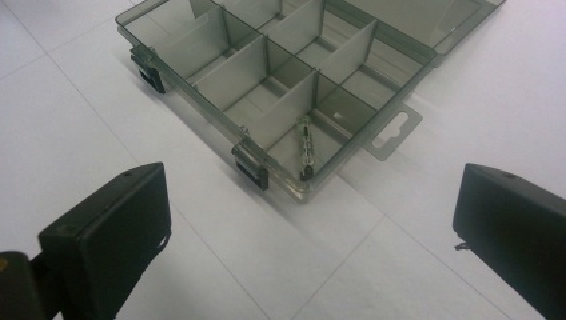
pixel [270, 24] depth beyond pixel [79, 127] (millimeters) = 40
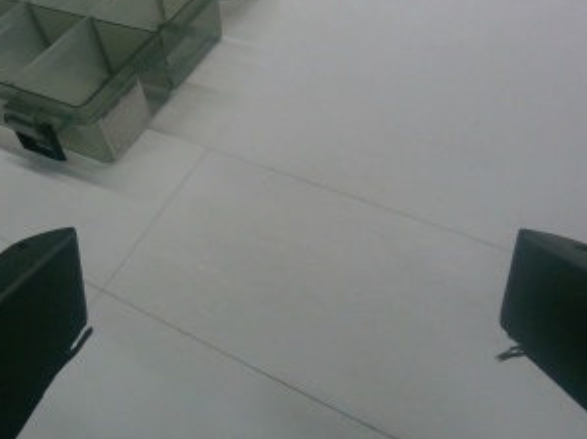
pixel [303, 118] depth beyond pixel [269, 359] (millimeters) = 73
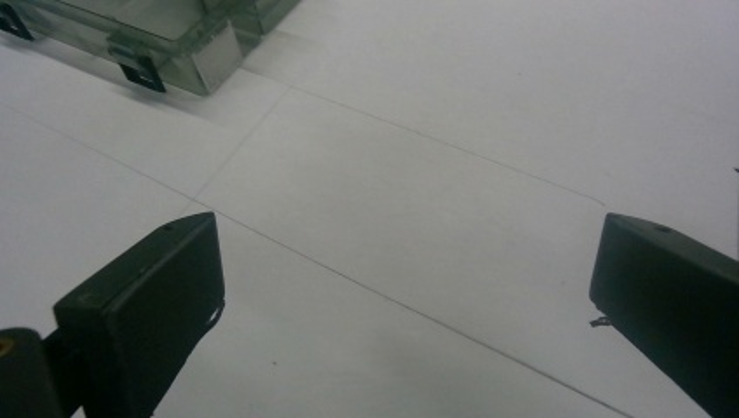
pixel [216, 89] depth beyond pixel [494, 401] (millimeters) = 84
